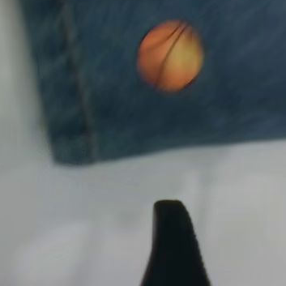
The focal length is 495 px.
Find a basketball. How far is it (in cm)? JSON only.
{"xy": [170, 56], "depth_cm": 20.2}
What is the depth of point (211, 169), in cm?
21.4
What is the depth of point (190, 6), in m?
0.200
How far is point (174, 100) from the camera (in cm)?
20.5
